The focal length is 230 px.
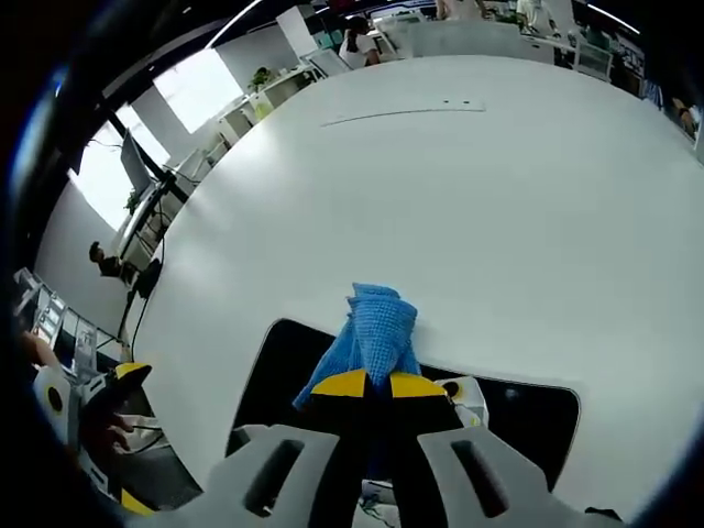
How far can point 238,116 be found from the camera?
3106 mm

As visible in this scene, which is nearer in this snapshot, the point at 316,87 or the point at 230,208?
the point at 230,208

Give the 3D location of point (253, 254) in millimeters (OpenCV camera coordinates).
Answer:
(-124, -14, 237)

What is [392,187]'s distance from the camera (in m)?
0.215

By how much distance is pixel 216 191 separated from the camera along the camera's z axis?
0.419 metres

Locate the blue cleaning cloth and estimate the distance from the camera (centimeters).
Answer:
[369,336], 10.2 centimeters

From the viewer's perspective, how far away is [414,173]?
216 millimetres

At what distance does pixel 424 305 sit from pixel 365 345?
2.34 inches

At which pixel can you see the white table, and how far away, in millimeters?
(495, 187), 174 millimeters

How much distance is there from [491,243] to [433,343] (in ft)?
0.273

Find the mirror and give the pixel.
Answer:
[528,413]

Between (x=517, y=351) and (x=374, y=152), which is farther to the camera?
(x=374, y=152)

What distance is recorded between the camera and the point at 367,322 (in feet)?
0.346

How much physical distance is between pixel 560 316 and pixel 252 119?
4561 millimetres

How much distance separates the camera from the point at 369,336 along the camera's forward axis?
0.102 meters

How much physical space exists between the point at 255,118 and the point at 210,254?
419.3 cm

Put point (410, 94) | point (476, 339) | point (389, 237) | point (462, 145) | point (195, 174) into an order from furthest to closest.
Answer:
point (195, 174)
point (410, 94)
point (462, 145)
point (389, 237)
point (476, 339)

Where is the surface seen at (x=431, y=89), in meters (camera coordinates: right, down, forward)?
(0.133, -0.351, 0.344)

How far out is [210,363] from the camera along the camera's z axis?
0.596ft

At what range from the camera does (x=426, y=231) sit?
175 mm
